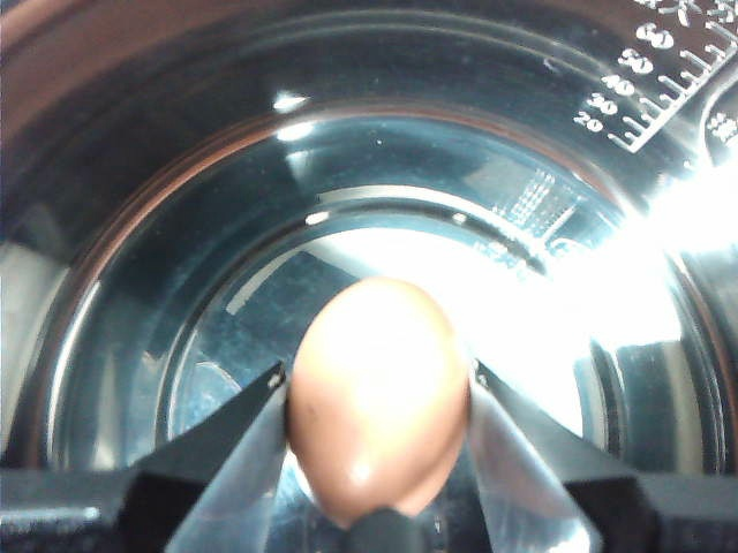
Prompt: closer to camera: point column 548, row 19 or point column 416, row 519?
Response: point column 548, row 19

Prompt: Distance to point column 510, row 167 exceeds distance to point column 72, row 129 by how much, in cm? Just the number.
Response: 4.0

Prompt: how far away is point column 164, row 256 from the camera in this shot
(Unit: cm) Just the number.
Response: 16.1

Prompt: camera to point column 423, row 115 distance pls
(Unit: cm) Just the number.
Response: 15.9

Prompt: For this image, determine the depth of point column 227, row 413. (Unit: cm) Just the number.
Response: 10.1

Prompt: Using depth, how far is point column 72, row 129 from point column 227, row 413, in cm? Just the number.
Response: 7.9

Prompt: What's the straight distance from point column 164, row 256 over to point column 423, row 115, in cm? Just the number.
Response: 9.1

